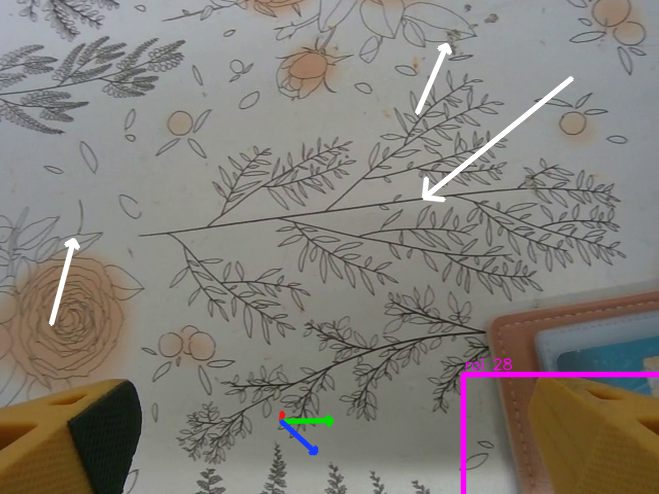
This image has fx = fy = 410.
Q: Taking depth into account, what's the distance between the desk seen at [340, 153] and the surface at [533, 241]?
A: 2.7 inches
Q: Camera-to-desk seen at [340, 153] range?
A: 5.4 inches
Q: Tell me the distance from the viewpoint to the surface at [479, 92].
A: 5.3 inches
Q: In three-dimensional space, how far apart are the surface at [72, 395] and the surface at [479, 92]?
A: 5.6 inches
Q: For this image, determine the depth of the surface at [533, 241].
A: 5.0 inches
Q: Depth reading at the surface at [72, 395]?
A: 3.3 inches
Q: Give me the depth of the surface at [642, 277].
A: 4.9 inches
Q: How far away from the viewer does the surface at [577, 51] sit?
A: 5.3 inches
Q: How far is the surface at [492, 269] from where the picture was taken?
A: 5.0 inches
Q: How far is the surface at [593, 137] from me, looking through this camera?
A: 5.2 inches
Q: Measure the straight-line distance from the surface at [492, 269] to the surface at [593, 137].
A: 2.2 inches
